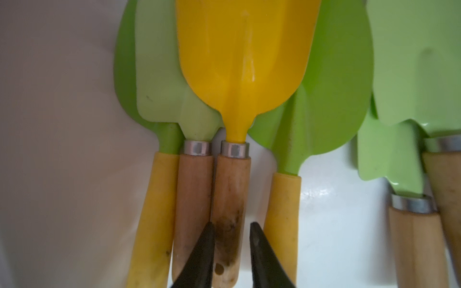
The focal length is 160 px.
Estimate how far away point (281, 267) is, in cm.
6.3
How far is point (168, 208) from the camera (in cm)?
9.8
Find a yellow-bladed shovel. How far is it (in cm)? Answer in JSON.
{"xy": [239, 62], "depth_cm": 8.4}
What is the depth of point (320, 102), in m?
0.09
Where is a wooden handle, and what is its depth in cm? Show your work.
Position in the image: (232, 179)
Edge pixels: (210, 213), (244, 216)
Span in pixels = sqrt((244 - 210)^2 + (216 - 213)^2) = 34 px
Actual span ≈ 2.0 cm
Depth = focal length * actual span / span in pixels = 160 * 2.0 / 34 = 9.4 cm
